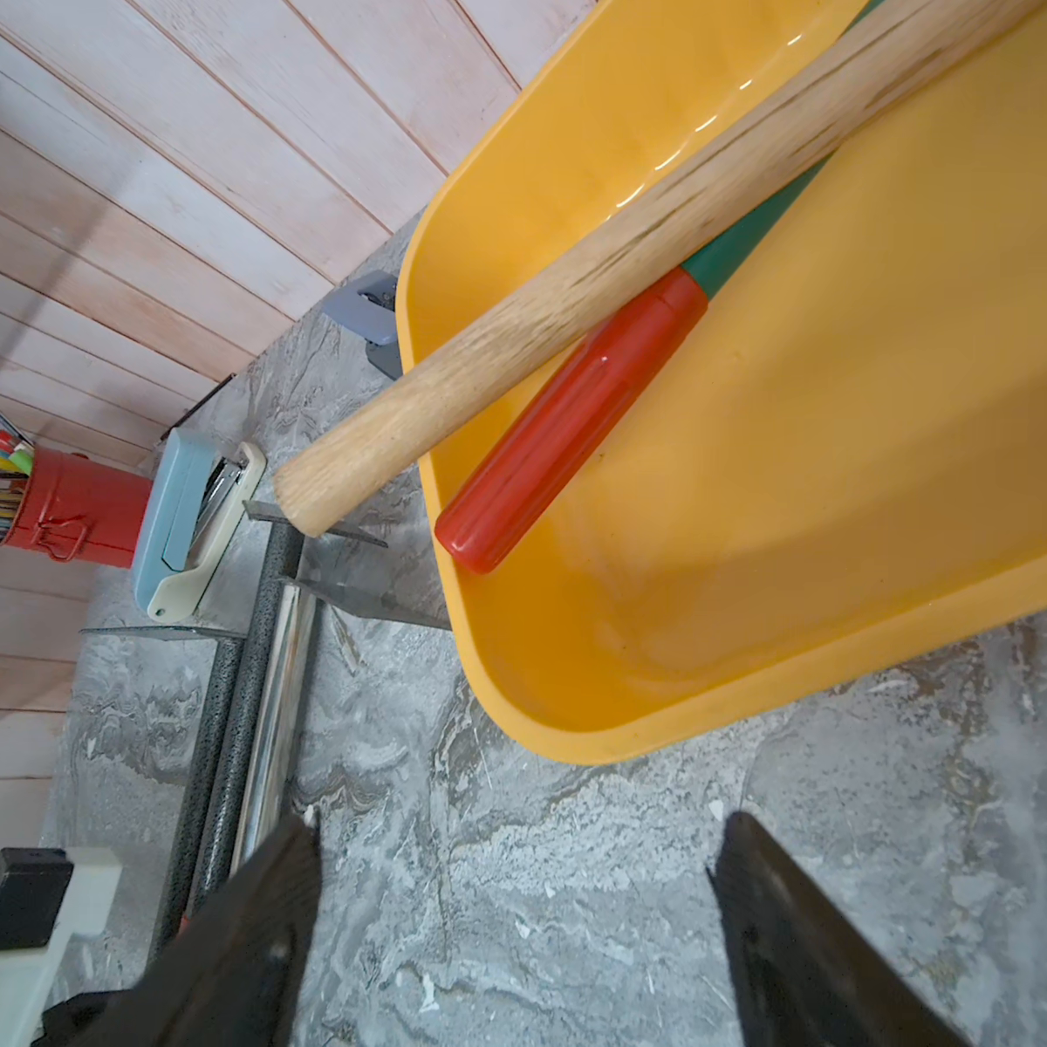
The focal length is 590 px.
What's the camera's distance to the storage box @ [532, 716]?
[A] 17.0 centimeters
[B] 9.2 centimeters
[A]
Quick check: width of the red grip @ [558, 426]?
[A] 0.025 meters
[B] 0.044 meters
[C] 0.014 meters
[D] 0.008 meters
[A]
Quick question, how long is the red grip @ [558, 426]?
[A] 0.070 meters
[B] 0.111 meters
[B]
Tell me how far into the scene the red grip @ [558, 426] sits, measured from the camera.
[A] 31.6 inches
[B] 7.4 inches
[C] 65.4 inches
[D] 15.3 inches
[B]
